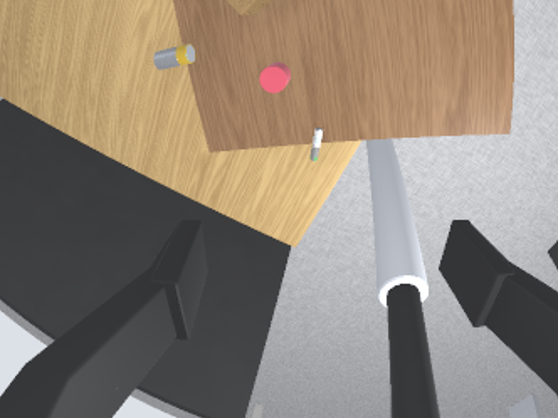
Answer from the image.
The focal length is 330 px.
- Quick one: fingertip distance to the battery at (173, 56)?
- 35.7 cm
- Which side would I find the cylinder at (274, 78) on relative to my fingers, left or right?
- Left
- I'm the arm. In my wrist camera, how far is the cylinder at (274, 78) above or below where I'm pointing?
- Up: 3.8 cm
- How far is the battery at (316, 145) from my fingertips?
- 31.5 cm
